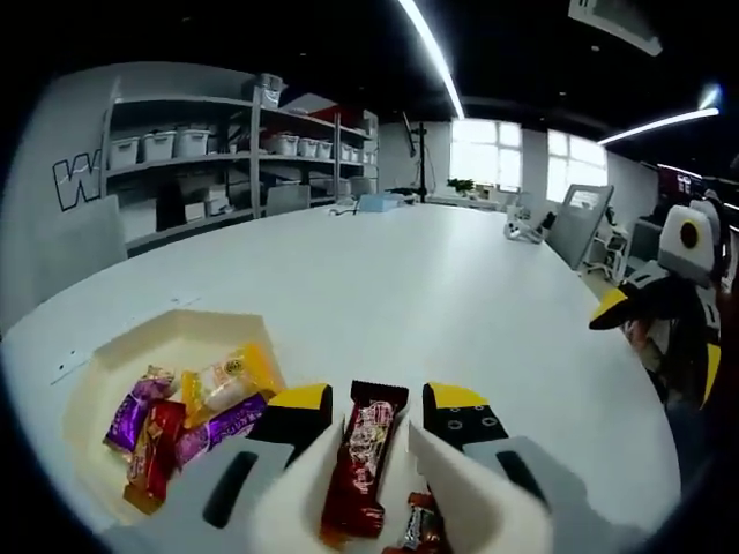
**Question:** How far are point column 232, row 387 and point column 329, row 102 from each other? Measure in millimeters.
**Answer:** Around 4508 mm

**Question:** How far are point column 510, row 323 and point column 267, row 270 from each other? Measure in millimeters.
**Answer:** Around 370 mm

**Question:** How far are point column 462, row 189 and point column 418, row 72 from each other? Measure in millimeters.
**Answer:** Around 2109 mm

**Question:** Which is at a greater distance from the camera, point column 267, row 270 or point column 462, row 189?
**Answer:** Point column 462, row 189

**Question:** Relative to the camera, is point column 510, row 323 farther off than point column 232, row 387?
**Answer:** Yep

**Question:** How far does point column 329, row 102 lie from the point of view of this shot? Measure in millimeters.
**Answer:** Around 3343 mm

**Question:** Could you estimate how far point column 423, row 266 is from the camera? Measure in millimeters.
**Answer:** Around 410 mm

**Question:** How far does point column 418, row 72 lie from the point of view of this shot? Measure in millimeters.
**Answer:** Around 2809 mm

